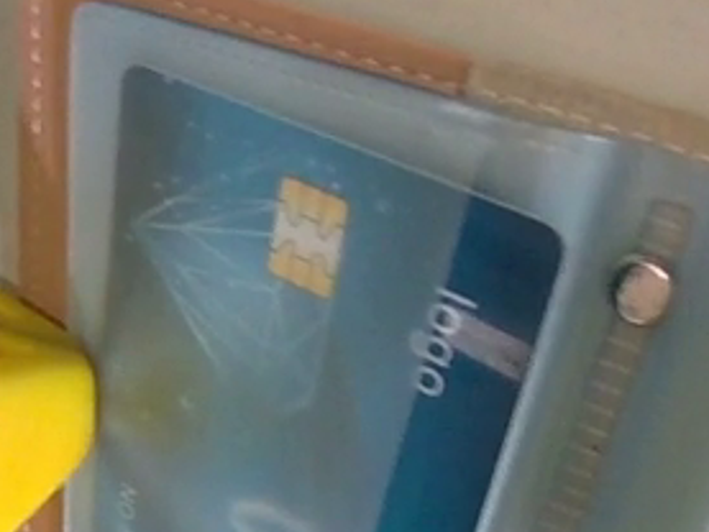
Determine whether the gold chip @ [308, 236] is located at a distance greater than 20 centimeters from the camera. no
